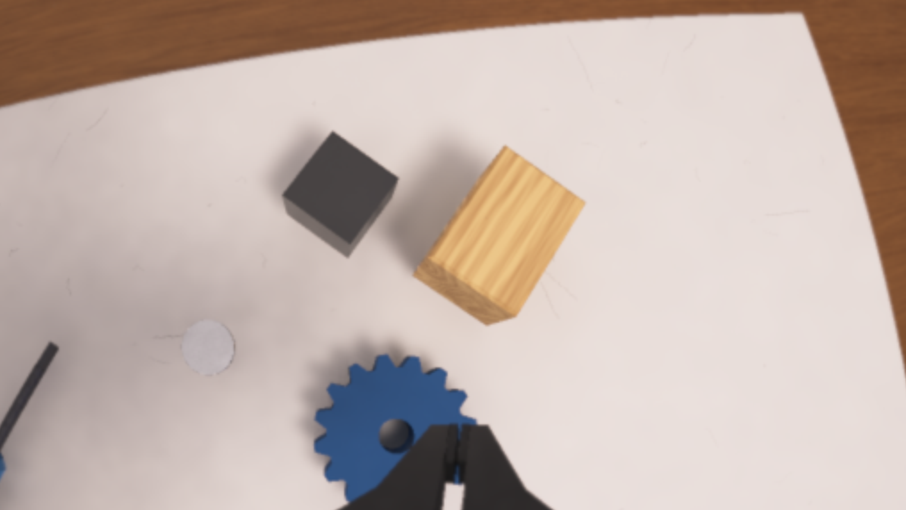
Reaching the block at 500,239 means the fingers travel 0.9cm right, 3.2cm up and 6.7cm forward.
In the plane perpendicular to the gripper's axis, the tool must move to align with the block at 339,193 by 4.4cm left and 4.5cm up.
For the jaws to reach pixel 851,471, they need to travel 17.5cm right, 9.2cm down and 10.8cm forward.
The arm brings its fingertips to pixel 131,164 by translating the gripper 13.0cm left, 5.5cm up and 8.8cm forward.
